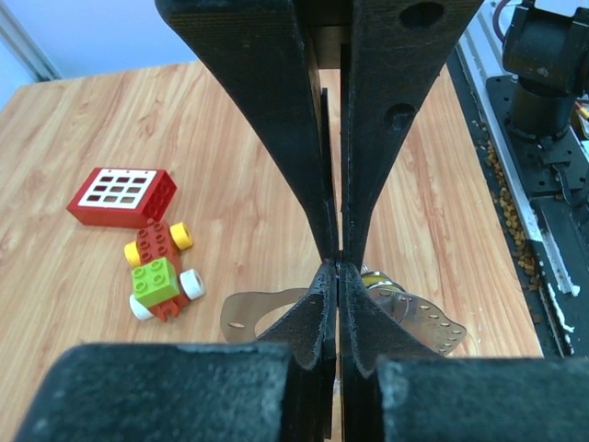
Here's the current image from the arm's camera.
If the gripper slid straight sideways into the white grid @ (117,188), which side of the white grid, as the camera sees it, would not take the hit, left or right?
=> left
Would a small move of the gripper to the camera's right take it farther from the block @ (155,283)?
=> yes
Suppose the right side of the image were blacked out. Would the block @ (155,283) be hidden?
=> no
